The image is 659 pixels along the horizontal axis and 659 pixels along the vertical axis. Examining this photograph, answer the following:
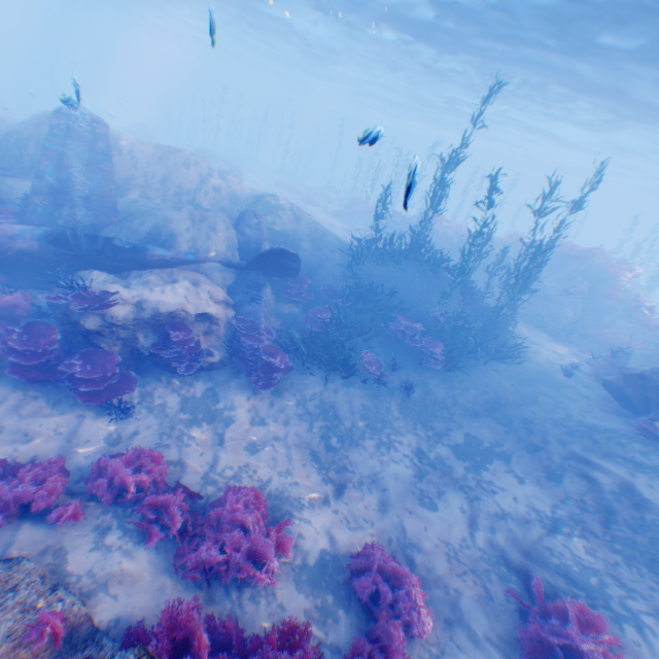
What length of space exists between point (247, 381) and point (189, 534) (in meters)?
4.76

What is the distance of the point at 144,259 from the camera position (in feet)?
34.5

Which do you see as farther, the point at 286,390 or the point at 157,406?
the point at 286,390

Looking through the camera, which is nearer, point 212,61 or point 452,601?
point 452,601

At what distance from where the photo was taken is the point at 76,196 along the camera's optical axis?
1166cm

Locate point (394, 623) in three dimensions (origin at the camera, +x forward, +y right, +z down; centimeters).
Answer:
(499, 99, 445)

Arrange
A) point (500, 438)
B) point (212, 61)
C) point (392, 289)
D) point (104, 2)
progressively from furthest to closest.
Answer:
point (212, 61) > point (104, 2) > point (392, 289) > point (500, 438)

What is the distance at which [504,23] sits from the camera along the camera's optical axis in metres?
16.0

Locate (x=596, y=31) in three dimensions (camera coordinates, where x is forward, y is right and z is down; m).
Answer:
(14.28, 11.58, -12.92)

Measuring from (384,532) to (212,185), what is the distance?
15311 millimetres

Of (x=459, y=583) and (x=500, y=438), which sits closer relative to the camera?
(x=459, y=583)

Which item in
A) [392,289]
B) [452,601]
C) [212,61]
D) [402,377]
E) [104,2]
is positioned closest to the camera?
[452,601]

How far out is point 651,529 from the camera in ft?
22.5

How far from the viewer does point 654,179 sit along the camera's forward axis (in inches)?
1586

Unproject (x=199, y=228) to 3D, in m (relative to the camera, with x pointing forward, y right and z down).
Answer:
(11.43, -4.52, -3.52)

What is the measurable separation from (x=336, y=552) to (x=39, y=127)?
788 inches

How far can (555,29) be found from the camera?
15133 millimetres

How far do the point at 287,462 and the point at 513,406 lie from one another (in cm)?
734

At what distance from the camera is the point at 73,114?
41.2 ft

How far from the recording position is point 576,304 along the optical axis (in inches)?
714

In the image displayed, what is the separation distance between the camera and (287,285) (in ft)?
41.7

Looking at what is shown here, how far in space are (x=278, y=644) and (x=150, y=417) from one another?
19.5 ft

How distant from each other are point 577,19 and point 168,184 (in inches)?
741
